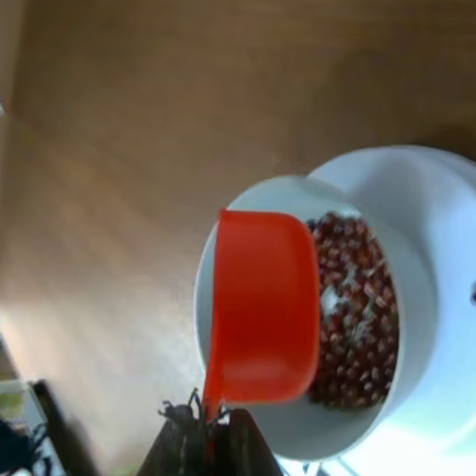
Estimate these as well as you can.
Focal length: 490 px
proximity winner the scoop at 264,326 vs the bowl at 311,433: scoop
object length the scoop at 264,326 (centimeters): 5
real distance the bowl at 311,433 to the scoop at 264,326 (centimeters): 12
